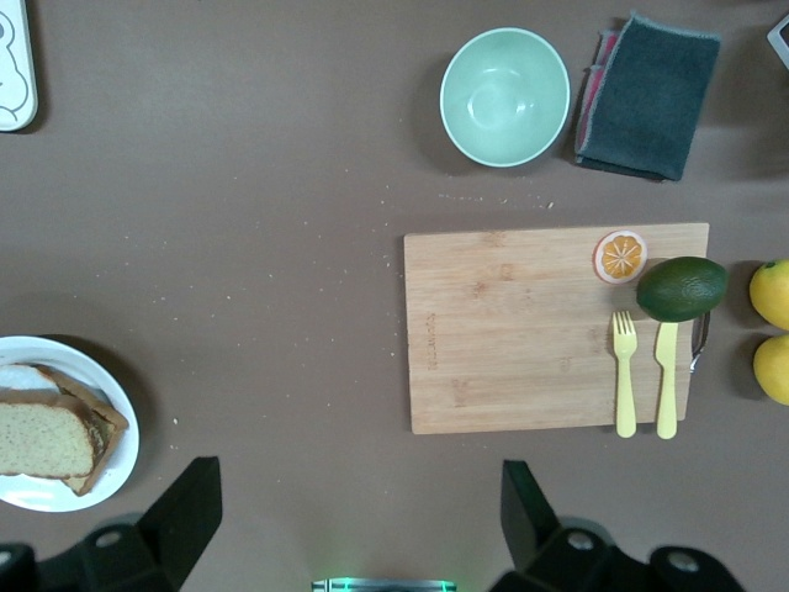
The distance of the slice @ x=51, y=438 from the fork @ x=625, y=342 is about 63.8 centimeters.
Width-wise, the green bowl comes in at 11.8 centimeters.
From the camera's viewpoint, the farther of the green bowl and the plate @ x=26, y=492 is the plate.
The estimated depth of the slice @ x=51, y=438 from the camera is 51.4 centimeters.
